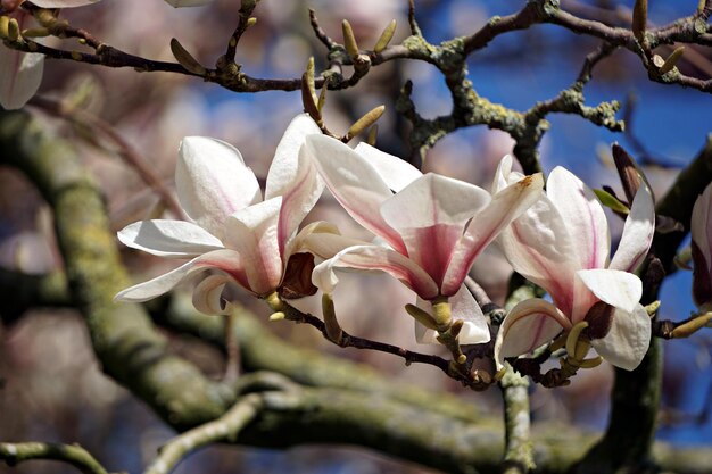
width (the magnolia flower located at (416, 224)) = 0.10 meters
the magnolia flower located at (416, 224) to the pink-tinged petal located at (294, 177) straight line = 0.07 meters
